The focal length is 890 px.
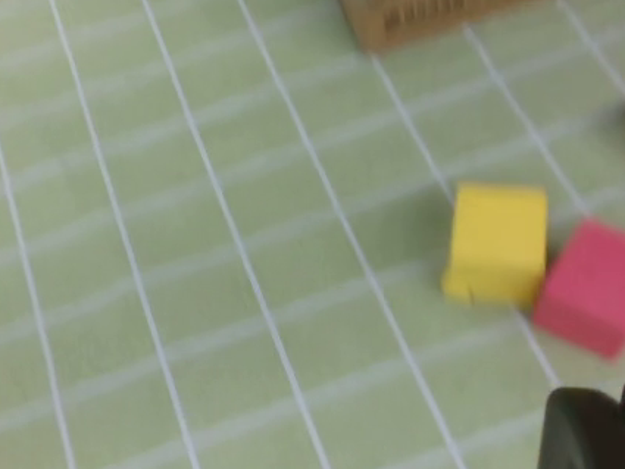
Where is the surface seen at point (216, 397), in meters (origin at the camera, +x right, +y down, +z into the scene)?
(-0.042, 0.071, 0.386)

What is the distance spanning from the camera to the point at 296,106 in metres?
0.46

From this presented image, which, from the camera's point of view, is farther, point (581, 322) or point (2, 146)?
point (2, 146)

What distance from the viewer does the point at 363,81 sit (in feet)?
1.53

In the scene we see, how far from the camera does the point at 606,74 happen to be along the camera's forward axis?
0.46 m

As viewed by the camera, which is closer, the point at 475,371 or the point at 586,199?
the point at 475,371

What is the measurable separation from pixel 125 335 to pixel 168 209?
0.227 ft

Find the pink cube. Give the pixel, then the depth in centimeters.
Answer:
(600, 287), 35.6 centimeters

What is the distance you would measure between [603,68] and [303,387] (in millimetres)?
223

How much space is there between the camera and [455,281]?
1.274 ft

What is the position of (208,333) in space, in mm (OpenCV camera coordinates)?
(-47, 45, 401)

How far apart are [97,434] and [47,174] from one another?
0.15 meters

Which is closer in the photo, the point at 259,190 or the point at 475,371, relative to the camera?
the point at 475,371

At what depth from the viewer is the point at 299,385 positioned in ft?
1.26

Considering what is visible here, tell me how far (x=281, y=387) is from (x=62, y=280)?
12.1 centimetres

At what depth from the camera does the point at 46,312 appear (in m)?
0.41

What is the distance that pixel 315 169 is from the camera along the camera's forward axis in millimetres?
441

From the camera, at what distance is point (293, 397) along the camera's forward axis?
1.257ft
